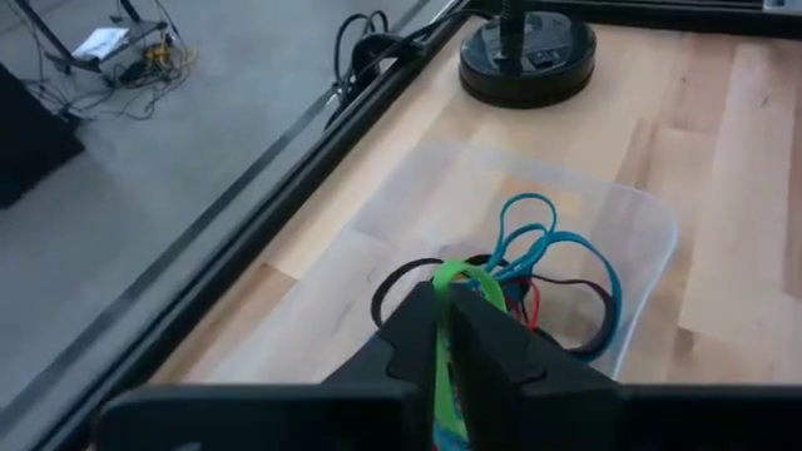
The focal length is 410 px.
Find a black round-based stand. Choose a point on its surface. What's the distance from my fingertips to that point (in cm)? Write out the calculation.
Where the fingertips would meet: at (442, 300), depth ≈ 11.0 cm
Black round-based stand: at (528, 75), depth ≈ 35.0 cm
Ahead = object depth - fingertip depth = 35.0 - 11.0 = 24.0 cm
Right of the fingertips ≈ 9.7 cm
Down from the fingertips ≈ -15.2 cm
Distance = sqrt(ahead^2 + right^2 + down^2) = sqrt(24.0^2 + 9.7^2 + (-15.2)^2) = 30.0 cm
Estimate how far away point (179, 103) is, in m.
2.255
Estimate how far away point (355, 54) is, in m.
0.427
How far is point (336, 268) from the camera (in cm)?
29.1
